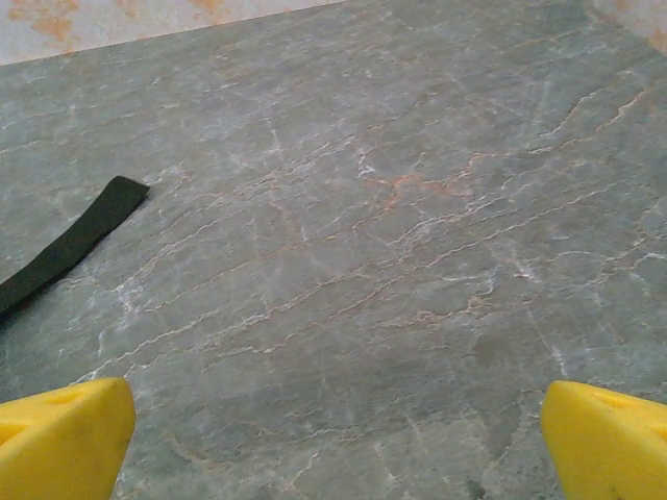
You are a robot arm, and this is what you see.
closest to cam between the spot at pixel (543,218) and the spot at pixel (512,463)?
(A) the spot at pixel (512,463)
(B) the spot at pixel (543,218)
Answer:
(A) the spot at pixel (512,463)
From this vantage point, how far off is the spot at pixel (340,102)?
(A) 0.515 metres
(B) 0.280 metres
(C) 0.153 metres
(D) 0.083 metres
Answer:
(B) 0.280 metres
Find the distance between the spot at pixel (19,109) and the camera.
(A) 0.097 metres
(B) 0.177 metres
(C) 0.053 metres
(D) 0.323 metres
Answer:
(D) 0.323 metres
i need the depth for the spot at pixel (354,218)
(A) 0.535 metres
(B) 0.212 metres
(C) 0.134 metres
(D) 0.337 metres
Answer:
(B) 0.212 metres
i need the depth for the spot at pixel (301,238)
(A) 0.383 metres
(B) 0.706 metres
(C) 0.208 metres
Answer:
(C) 0.208 metres
